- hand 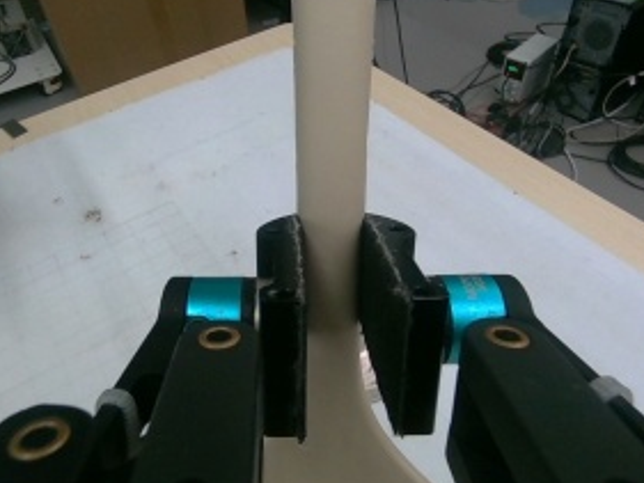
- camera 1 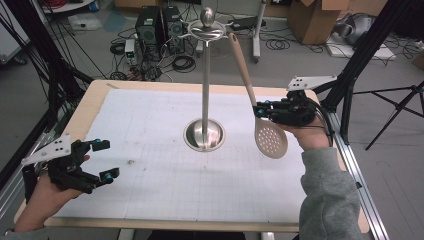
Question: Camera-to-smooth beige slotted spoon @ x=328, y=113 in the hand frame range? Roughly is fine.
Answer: about 9 centimeters

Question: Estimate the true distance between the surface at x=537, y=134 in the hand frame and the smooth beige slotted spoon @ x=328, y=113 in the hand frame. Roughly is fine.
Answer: about 163 centimeters

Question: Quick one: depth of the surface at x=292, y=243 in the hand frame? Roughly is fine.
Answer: about 9 centimeters

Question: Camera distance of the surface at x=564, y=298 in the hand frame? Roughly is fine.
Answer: about 39 centimeters

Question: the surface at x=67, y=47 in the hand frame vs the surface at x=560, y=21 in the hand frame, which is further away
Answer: the surface at x=560, y=21 in the hand frame

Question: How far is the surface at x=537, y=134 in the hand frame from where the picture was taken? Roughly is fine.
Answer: about 156 centimeters

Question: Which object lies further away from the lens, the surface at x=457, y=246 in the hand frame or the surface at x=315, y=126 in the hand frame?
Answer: the surface at x=457, y=246 in the hand frame

